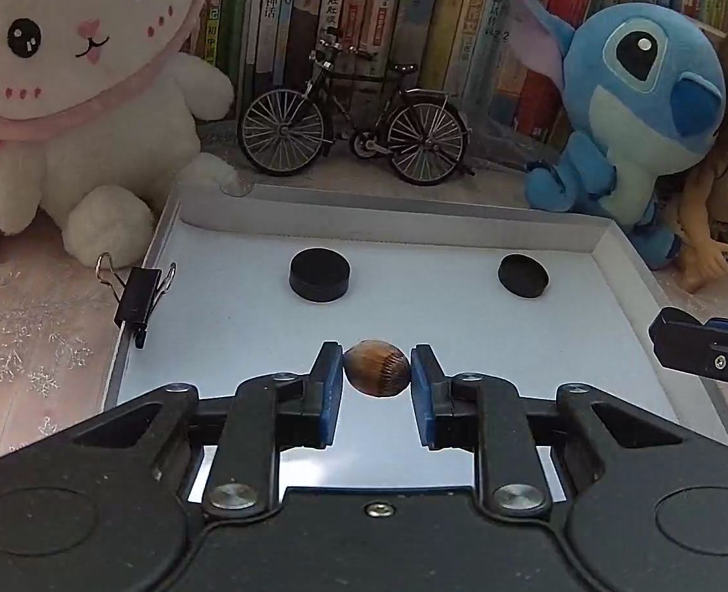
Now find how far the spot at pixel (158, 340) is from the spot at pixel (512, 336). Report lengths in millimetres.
191 mm.
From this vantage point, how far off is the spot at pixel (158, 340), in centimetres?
22.3 cm.
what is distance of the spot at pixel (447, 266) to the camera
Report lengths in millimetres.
301 mm.
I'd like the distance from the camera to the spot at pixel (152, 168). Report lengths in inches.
10.2 in.
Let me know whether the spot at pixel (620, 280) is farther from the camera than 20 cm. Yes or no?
Yes.
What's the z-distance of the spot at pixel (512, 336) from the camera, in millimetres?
270 mm.
